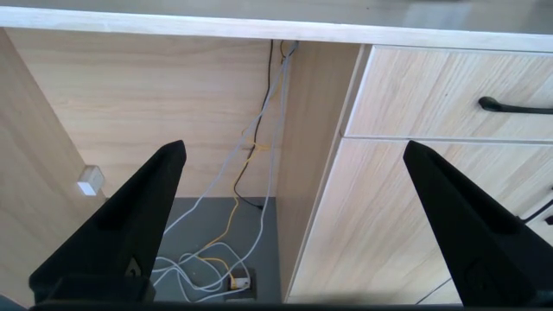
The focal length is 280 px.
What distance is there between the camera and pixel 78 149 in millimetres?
1049

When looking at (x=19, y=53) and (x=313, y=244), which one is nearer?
(x=313, y=244)

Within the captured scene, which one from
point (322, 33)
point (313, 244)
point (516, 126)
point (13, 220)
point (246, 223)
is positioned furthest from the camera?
point (246, 223)

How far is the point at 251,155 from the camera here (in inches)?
43.61

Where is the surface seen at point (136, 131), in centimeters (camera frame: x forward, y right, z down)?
(101.0, -49.4, -12.3)

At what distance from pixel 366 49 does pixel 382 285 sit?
0.756 m

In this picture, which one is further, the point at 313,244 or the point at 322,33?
the point at 313,244

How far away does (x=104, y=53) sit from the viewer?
0.796 metres

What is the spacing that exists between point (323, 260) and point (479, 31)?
55.6cm

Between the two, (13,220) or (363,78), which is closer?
(363,78)

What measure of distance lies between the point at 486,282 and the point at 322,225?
513 mm

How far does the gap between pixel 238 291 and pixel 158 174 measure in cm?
106.5

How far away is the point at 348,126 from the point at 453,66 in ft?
0.457

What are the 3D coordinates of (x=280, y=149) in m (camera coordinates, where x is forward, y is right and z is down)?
(1.084, 0.018, -0.060)

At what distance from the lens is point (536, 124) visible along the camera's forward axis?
1.352ft

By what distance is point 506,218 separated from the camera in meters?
0.086

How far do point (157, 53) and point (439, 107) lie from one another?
2.428 ft

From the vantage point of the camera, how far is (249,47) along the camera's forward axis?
2.610 feet

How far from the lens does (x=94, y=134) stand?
3.312 feet

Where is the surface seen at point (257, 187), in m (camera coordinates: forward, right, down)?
(1.258, -0.082, 0.094)

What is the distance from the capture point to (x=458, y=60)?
1.055ft

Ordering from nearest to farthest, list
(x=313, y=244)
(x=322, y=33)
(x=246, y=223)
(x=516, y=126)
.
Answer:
(x=322, y=33) < (x=516, y=126) < (x=313, y=244) < (x=246, y=223)

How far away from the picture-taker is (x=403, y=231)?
0.625 meters
